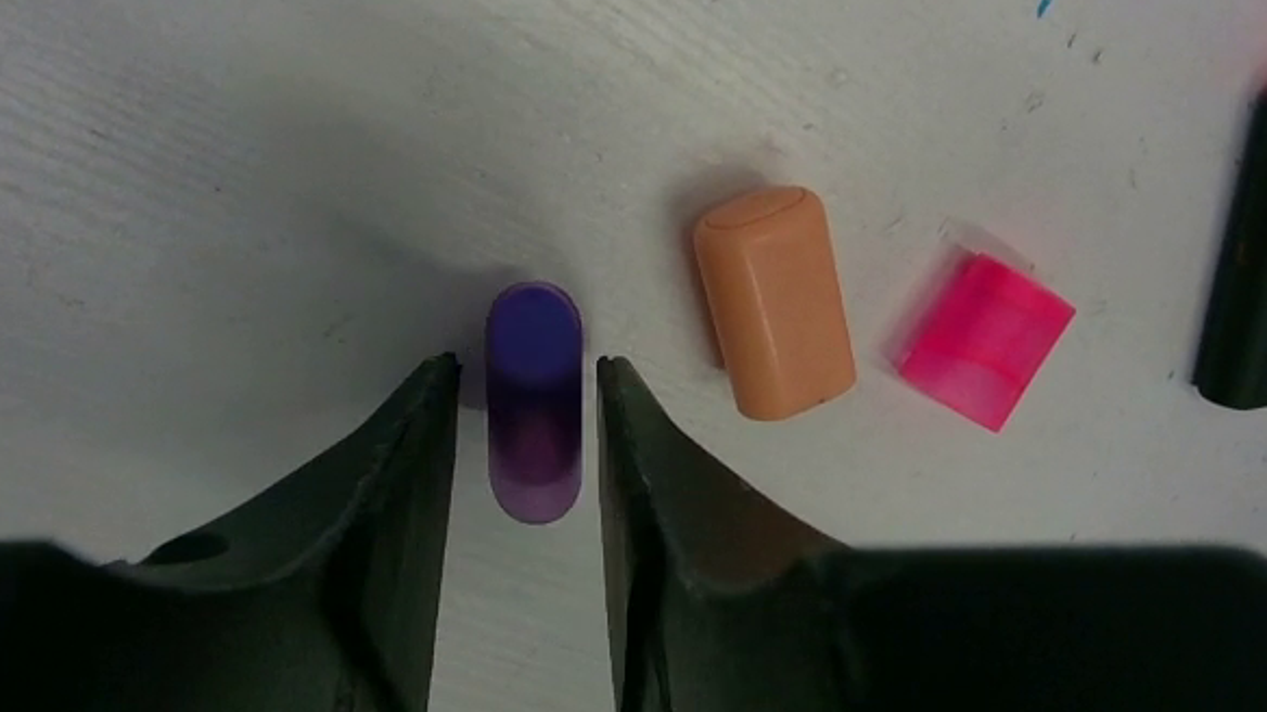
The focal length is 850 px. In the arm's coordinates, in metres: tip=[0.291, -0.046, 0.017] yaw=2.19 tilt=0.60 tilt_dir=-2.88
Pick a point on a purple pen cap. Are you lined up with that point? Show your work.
Purple pen cap: pixel (534, 400)
Where the gripper would land if lowered straight down: (539, 376)
Offset right in the picture ≈ -0.003 m
Offset up in the picture ≈ 0.004 m
Picture right, in the arm's axes = (cos(yaw), sin(yaw)) = (cos(2.19), sin(2.19)) = (-0.580, 0.814)
Picture up, in the arm's axes = (-sin(yaw), cos(yaw)) = (-0.814, -0.580)
Move = offset right * picture right + offset up * picture up = -0.003 * (-0.580, 0.814) + 0.004 * (-0.814, -0.580) = (-0.002, -0.005) m
Target = tip + move = (0.291, -0.046) + (-0.002, -0.005) = (0.289, -0.051) m
Length of the move = sqrt((-0.002)^2 + (-0.005)^2) = 0.005 m
Lined up (within 0.02 m)? 0.005 < 0.02, so yes
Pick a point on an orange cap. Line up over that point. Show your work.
Orange cap: pixel (775, 302)
Where the gripper would land if lowered straight down: (539, 376)
Offset right in the picture ≈ 0.039 m
Offset up in the picture ≈ 0.014 m
Picture right, in the arm's axes = (cos(yaw), sin(yaw)) = (cos(2.19), sin(2.19)) = (-0.580, 0.814)
Picture up, in the arm's axes = (-sin(yaw), cos(yaw)) = (-0.814, -0.580)
Move = offset right * picture right + offset up * picture up = 0.039 * (-0.580, 0.814) + 0.014 * (-0.814, -0.580) = (-0.034, 0.024) m
Target = tip + move = (0.291, -0.046) + (-0.034, 0.024) = (0.257, -0.022) m
Length of the move = sqrt((-0.034)^2 + 0.024^2) = 0.042 m
Lined up before the move (within 0.02 m)? 0.042 >= 0.02, so no
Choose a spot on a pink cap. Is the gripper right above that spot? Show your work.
Pink cap: pixel (988, 339)
Where the gripper would land if lowered straight down: (539, 376)
Offset right in the picture ≈ 0.090 m
Offset up in the picture ≈ 0.000 m
Picture right, in the arm's axes = (cos(yaw), sin(yaw)) = (cos(2.19), sin(2.19)) = (-0.580, 0.814)
Picture up, in the arm's axes = (-sin(yaw), cos(yaw)) = (-0.814, -0.580)
Move = offset right * picture right + offset up * picture up = 0.090 * (-0.580, 0.814) + 0.000 * (-0.814, -0.580) = (-0.052, 0.073) m
Target = tip + move = (0.291, -0.046) + (-0.052, 0.073) = (0.239, 0.027) m
Length of the move = sqrt((-0.052)^2 + 0.073^2) = 0.090 m
Lined up (within 0.02 m)? 0.090 >= 0.02, so no
